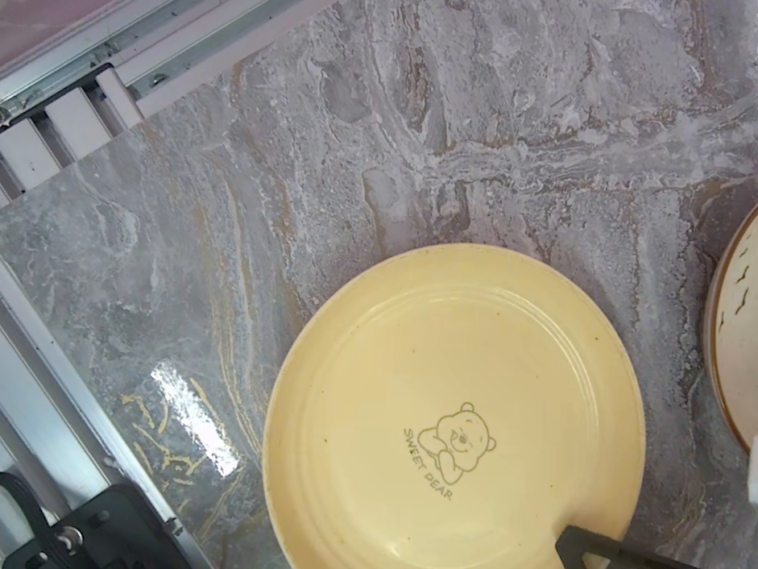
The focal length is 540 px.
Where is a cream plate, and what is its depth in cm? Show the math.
Position in the image: (456, 432)
Endpoints: (298, 336), (561, 527)
Apparent size = sqrt((561 - 298)^2 + (527 - 336)^2) = 325 px
Real size ≈ 18.0 cm
Distance = focal length * real size / apparent size = 540 * 18.0 / 325 = 29.9 cm
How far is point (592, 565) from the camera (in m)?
0.298
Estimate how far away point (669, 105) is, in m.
0.312
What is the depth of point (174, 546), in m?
0.284
